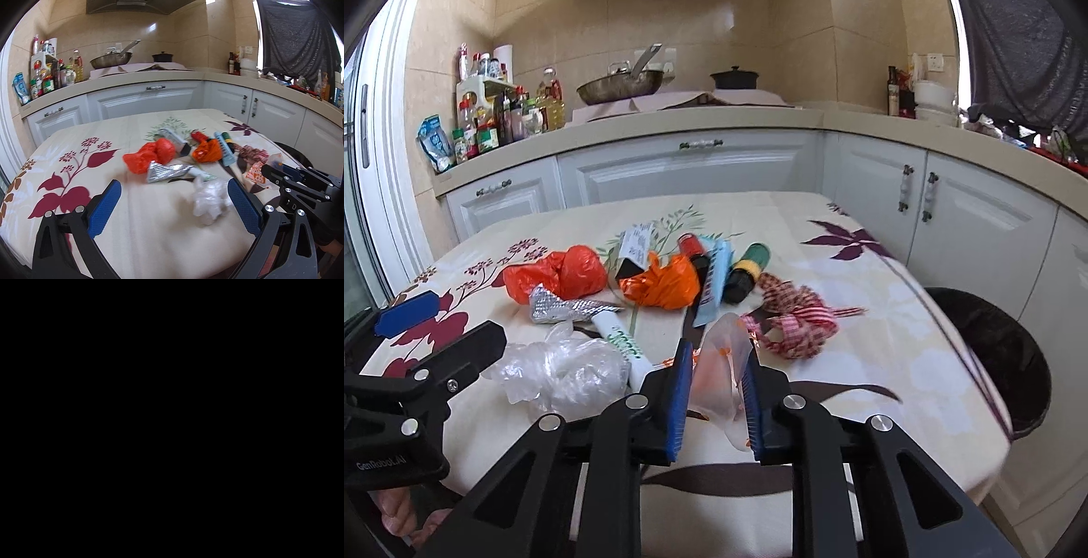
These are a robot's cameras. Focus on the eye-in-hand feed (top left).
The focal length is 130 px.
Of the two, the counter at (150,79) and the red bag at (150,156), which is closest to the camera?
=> the red bag
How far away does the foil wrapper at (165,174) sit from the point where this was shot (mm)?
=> 202 millimeters
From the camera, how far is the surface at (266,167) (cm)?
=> 14.3 centimeters
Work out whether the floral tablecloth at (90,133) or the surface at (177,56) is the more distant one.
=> the surface at (177,56)
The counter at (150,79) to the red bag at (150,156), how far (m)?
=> 0.613 meters
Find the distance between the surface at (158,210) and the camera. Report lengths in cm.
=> 15.8 centimeters
